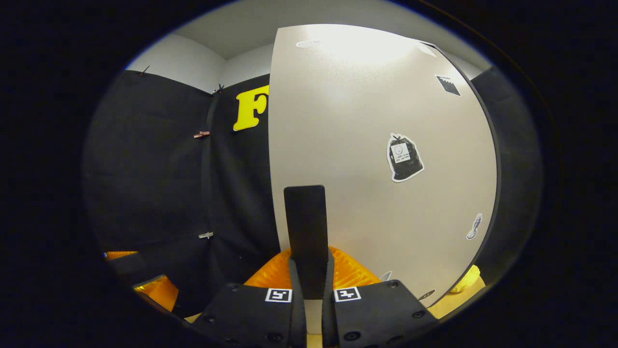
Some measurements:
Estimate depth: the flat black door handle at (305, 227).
11.7 centimeters

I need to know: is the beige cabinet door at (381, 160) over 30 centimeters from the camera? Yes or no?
No

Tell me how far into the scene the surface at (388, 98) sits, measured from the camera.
13.8 centimeters

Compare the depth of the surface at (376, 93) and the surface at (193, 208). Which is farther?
The surface at (193, 208)

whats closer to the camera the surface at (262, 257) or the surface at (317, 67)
The surface at (317, 67)

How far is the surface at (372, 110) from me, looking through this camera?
14.2 centimeters

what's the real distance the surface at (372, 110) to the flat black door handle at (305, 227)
14.6 centimeters

